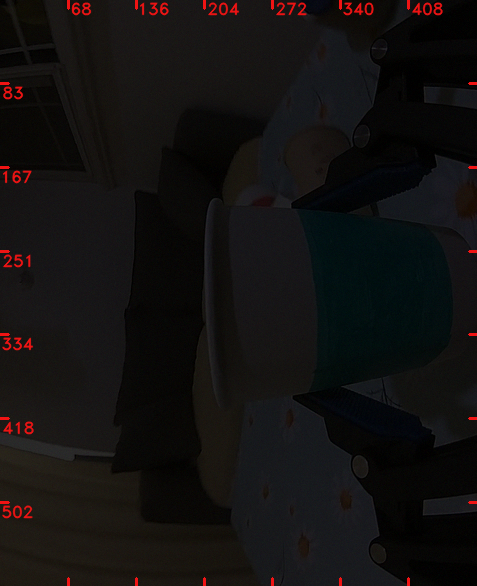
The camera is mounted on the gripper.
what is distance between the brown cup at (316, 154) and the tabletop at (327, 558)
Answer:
It comes to 36.4 cm.
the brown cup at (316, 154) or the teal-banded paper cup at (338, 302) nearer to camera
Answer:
It looks like the teal-banded paper cup is nearer.
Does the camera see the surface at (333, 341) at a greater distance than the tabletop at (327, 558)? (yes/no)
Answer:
No.
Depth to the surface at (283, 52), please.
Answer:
That's 64.8 cm.
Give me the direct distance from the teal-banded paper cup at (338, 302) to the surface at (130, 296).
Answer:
Just about 139.3 cm.
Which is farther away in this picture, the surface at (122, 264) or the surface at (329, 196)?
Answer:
The surface at (122, 264) is farther.
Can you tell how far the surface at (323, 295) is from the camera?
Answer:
The surface at (323, 295) sits about 7.9 cm away.
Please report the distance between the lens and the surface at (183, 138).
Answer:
Approximately 95.5 cm.
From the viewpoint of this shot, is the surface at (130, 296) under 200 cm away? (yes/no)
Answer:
Yes.
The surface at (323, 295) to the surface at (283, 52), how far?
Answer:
84.6 cm or so.
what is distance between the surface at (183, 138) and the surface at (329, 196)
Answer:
It comes to 100.5 cm.
